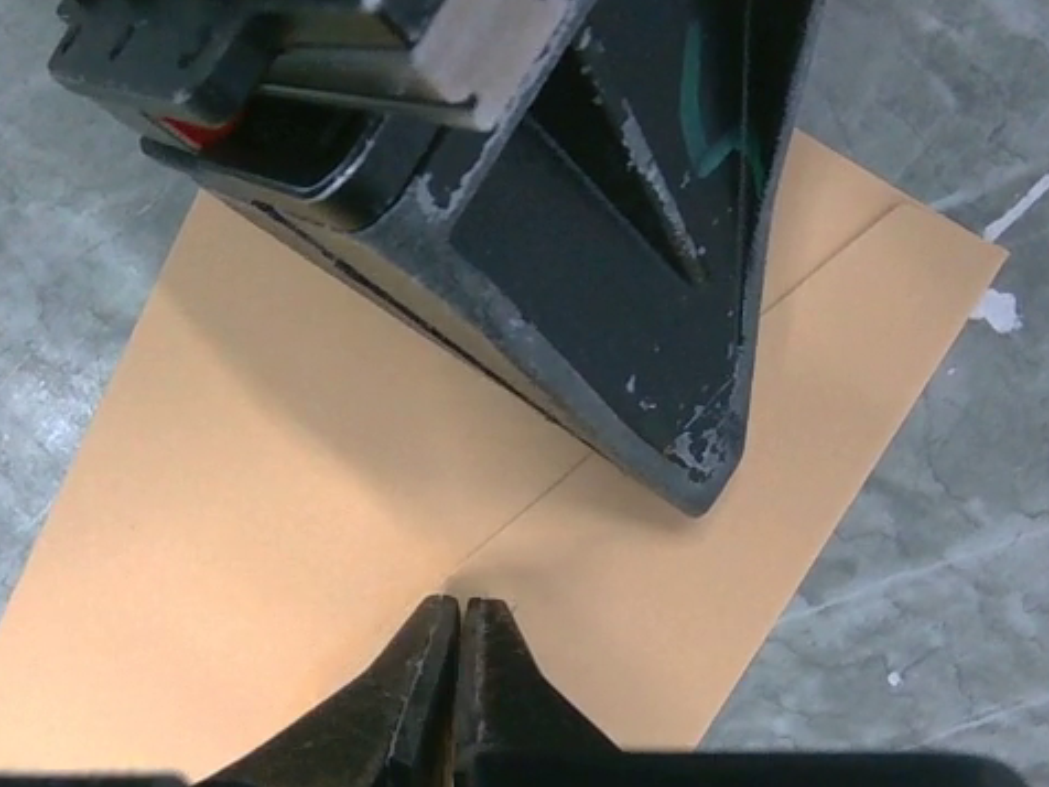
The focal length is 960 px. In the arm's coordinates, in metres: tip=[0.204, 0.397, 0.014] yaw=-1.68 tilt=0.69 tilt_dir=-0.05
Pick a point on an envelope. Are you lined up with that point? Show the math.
Envelope: at (316, 477)
Where the gripper would land if it went straight down: (466, 609)
Gap right in the image ≈ -0.023 m
Gap up in the image ≈ 0.022 m
Image right, in the arm's axes = (cos(yaw), sin(yaw)) = (cos(-1.68), sin(-1.68)) = (-0.109, -0.994)
Image up, in the arm's axes = (-sin(yaw), cos(yaw)) = (0.994, -0.109)
Move = gap right × image right + gap up × image up = -0.023 × (-0.109, -0.994) + 0.022 × (0.994, -0.109) = (0.024, 0.020) m
Goal = tip + move = (0.204, 0.397) + (0.024, 0.020) = (0.228, 0.417) m
Distance to move = √(0.024² + 0.020²) = 0.031 m
Lined up (within 0.02 m)? 0.031 ≥ 0.02, so no
